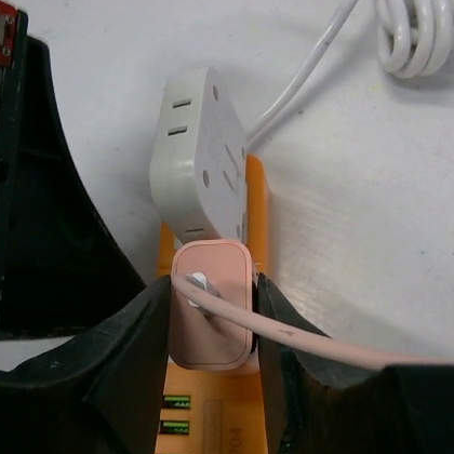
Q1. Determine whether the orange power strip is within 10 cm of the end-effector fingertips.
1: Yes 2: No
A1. 1

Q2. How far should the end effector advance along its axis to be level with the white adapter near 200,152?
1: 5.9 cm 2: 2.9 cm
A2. 2

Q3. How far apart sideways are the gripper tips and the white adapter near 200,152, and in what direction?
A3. left 0.4 cm

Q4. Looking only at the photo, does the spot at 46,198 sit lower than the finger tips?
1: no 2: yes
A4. 1

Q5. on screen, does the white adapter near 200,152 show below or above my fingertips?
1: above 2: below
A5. 1

